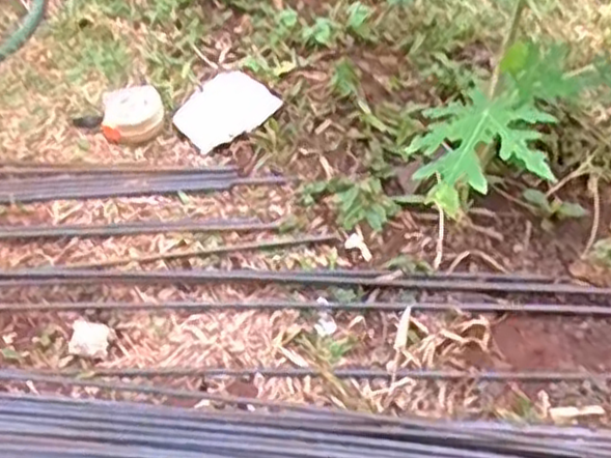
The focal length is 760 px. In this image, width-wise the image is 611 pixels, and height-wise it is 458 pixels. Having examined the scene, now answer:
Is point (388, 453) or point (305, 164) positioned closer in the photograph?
point (388, 453)

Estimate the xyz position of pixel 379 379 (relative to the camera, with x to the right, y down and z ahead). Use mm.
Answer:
(77, 159, 795)

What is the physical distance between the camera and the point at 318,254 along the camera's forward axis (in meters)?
0.865

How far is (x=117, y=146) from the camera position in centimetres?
97.9

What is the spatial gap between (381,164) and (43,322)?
435 millimetres

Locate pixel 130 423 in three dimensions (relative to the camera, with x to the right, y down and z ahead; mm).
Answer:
(-172, 191, 719)

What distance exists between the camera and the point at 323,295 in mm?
833

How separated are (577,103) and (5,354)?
0.769 m

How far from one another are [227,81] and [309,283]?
13.95 inches

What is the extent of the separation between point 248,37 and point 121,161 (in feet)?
0.980

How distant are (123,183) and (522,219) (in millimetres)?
479

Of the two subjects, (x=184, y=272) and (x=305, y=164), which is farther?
(x=305, y=164)

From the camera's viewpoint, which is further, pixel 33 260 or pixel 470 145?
pixel 33 260

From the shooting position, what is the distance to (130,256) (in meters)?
0.865

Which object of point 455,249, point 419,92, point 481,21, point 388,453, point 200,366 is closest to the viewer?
point 388,453

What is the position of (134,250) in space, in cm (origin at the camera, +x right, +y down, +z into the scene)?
(-20.0, 2.5, 87.1)

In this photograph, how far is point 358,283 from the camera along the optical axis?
0.843m

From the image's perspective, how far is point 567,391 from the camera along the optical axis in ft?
2.593

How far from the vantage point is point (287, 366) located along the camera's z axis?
2.609ft

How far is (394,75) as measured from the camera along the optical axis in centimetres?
108.2

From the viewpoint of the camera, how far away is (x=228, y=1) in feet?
4.059

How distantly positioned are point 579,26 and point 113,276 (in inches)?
31.07

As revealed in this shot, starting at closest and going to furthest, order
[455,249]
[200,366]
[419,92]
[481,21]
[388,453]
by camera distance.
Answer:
[388,453] < [200,366] < [455,249] < [419,92] < [481,21]
